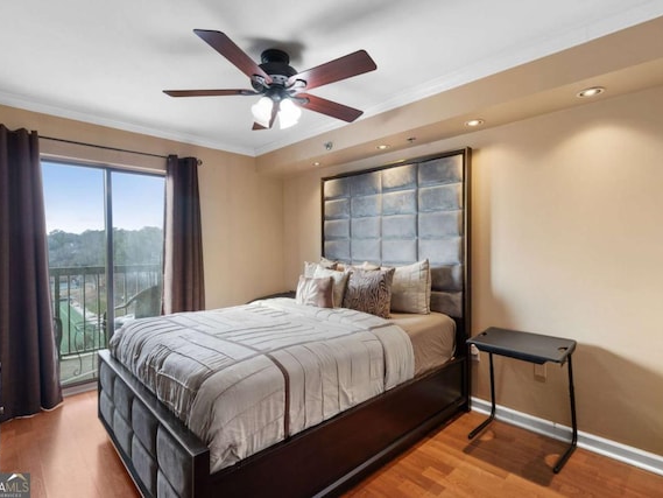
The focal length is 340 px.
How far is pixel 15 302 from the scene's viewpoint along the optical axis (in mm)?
2773

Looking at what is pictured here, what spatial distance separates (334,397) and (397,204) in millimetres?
2027

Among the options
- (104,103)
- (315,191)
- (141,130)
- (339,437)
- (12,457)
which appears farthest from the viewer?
(315,191)

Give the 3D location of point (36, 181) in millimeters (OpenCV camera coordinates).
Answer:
(-2461, -564, 2844)

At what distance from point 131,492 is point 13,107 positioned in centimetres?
308

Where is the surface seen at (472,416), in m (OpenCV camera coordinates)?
(1.17, 1.39, 2.85)

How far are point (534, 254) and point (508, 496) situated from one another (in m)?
1.61

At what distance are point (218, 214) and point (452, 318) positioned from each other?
2.87 metres

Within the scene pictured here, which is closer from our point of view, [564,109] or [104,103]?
[564,109]

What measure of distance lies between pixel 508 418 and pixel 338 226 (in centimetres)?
241

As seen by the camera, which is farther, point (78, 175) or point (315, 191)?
point (315, 191)

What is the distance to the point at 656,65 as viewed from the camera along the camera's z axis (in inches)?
73.0

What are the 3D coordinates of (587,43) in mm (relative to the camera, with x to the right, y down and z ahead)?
(1456, -1165, 1963)

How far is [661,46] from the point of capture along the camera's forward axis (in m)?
1.77

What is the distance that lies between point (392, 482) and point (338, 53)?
2678mm

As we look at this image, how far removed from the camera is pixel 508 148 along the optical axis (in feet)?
9.02

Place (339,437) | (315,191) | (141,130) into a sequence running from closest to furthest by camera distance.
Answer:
(339,437) < (141,130) < (315,191)

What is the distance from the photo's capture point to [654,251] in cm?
216

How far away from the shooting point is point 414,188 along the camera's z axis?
3230 mm

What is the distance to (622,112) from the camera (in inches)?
88.3

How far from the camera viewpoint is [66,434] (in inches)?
99.4

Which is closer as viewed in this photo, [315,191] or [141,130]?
[141,130]

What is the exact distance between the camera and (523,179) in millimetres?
2677
